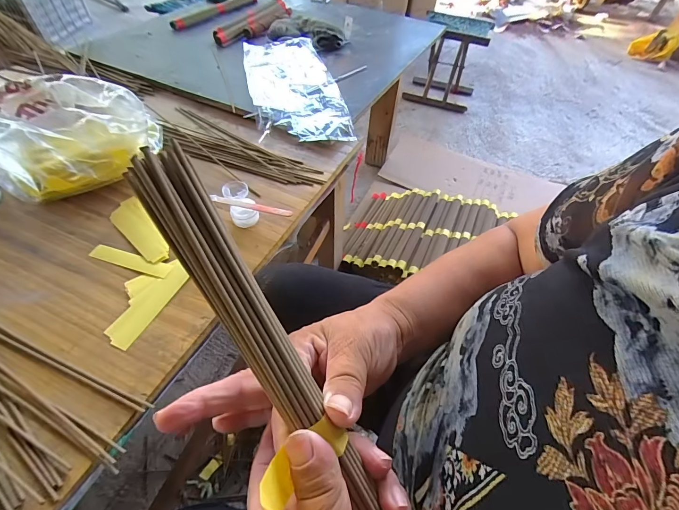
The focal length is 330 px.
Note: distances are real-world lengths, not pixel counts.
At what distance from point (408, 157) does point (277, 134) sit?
73.8 cm

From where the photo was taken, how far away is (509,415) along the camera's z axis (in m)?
0.16

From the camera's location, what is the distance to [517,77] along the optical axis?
1.70 meters

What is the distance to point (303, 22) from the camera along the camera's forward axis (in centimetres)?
84.1

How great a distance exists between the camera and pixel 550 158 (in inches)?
50.21

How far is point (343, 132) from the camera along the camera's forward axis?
0.58 m

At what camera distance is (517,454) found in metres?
0.15

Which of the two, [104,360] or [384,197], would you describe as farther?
[384,197]

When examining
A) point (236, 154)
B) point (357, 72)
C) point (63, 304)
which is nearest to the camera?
point (63, 304)

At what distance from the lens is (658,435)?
109mm

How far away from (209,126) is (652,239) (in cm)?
64.7

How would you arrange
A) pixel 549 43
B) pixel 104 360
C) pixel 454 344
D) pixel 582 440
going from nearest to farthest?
pixel 582 440 → pixel 454 344 → pixel 104 360 → pixel 549 43

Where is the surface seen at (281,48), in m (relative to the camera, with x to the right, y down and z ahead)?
(-0.127, -0.460, 0.737)

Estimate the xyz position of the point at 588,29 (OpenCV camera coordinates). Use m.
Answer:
(1.594, -1.438, 2.074)

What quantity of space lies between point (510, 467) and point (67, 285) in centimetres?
47.1

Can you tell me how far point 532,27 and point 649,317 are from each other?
103.78 inches

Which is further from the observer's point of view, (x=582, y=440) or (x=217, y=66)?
(x=217, y=66)

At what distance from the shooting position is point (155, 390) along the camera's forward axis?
33.1cm

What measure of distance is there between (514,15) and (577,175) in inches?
58.63

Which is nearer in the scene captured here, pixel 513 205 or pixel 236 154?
pixel 236 154

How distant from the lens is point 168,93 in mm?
679

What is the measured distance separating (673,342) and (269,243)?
0.40 m

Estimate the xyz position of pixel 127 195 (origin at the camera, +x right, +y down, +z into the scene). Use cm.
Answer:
(-31.5, -8.9, 50.1)
